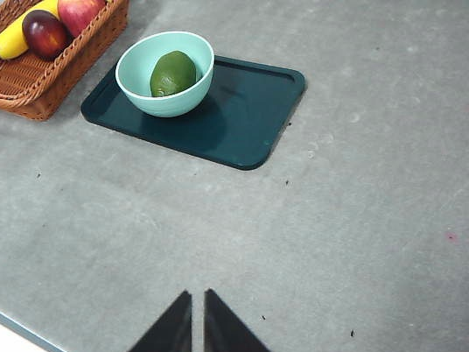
Operator: For a close-range photo scan at the same distance, which of the avocado or the teal bowl at x=138, y=86 would take fewer shots to cover completely?
Robot: the avocado
Operator: Want the teal bowl at x=138, y=86 farther from the image centre? Push it from which side, right or left?
Robot: right
